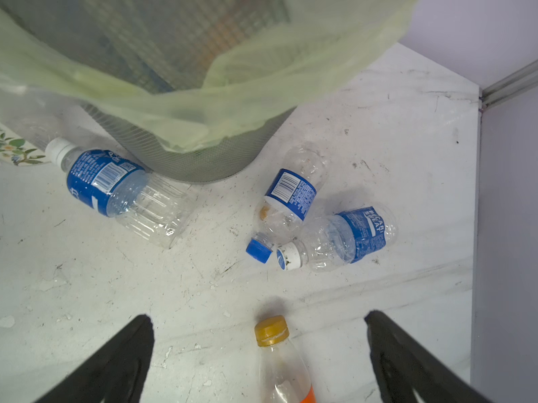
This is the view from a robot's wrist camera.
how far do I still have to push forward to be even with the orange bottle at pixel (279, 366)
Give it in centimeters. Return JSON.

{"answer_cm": 10.4}

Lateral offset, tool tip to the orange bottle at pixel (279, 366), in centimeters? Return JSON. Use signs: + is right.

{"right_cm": 2.9}

